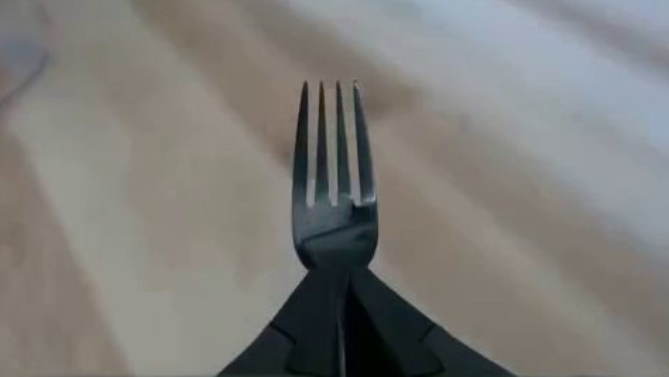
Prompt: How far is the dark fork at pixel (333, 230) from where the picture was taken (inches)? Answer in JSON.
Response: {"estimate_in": 5.0}

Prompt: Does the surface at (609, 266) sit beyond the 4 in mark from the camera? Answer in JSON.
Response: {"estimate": true}

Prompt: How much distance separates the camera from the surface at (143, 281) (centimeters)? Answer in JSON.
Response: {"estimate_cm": 15.4}

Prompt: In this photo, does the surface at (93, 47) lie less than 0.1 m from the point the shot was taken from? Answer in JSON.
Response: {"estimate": false}

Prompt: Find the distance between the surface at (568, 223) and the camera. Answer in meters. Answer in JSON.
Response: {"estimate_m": 0.176}

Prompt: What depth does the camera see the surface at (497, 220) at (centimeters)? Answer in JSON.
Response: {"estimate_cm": 17.6}

